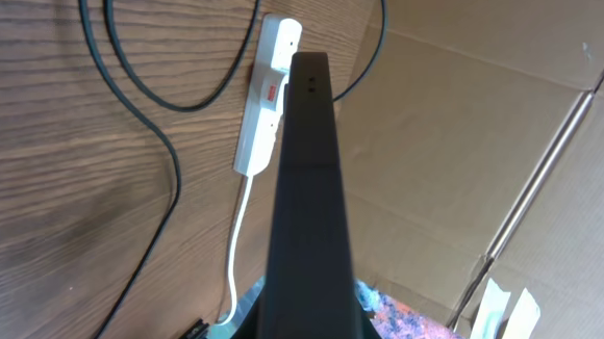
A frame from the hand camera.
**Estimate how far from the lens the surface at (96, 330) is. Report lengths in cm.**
About 35.3 centimeters.

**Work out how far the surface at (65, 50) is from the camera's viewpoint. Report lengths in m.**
It's about 0.216 meters away.

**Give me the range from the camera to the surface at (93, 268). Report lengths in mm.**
The surface at (93, 268) sits about 313 millimeters away.

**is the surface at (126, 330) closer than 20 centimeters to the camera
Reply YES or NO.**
NO

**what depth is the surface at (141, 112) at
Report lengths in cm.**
Its depth is about 27.3 centimeters.

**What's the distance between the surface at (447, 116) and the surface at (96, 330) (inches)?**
That's roughly 27.0 inches.

